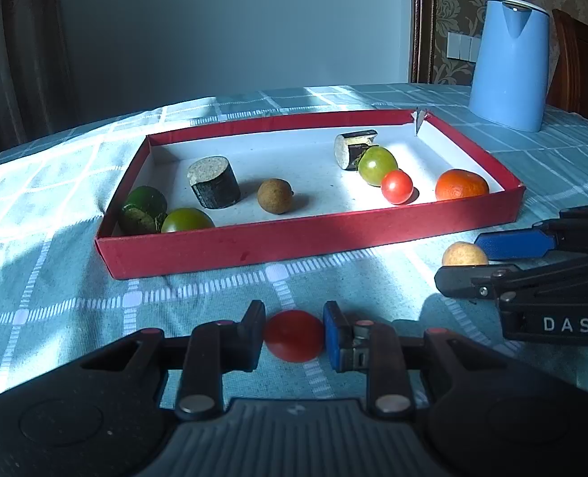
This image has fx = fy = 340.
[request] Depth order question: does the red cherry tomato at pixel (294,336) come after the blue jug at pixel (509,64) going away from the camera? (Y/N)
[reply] N.
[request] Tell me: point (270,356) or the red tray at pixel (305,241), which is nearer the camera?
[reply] point (270,356)
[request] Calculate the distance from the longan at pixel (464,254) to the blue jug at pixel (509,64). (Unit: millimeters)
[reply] 453
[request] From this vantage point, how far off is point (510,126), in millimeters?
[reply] 458
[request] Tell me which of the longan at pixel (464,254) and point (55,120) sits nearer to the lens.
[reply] longan at pixel (464,254)
